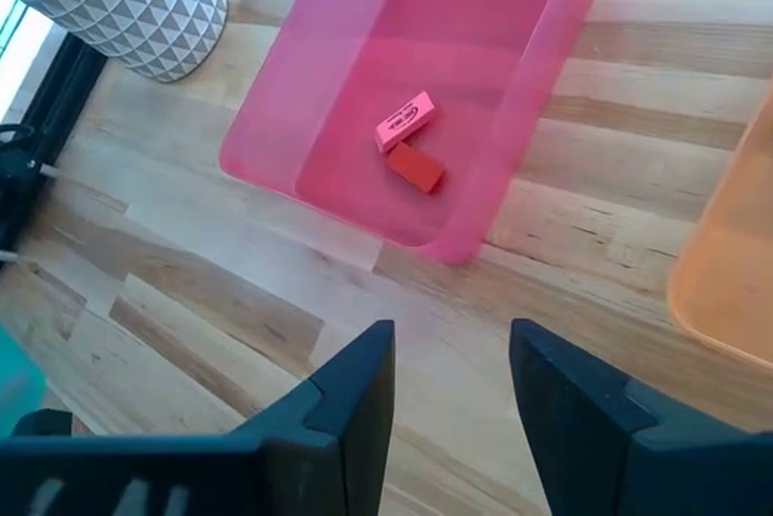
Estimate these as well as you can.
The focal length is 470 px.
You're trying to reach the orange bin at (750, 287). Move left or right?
The answer is right.
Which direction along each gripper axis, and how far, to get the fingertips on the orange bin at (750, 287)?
Shift 157 mm right, 38 mm down and 115 mm forward.
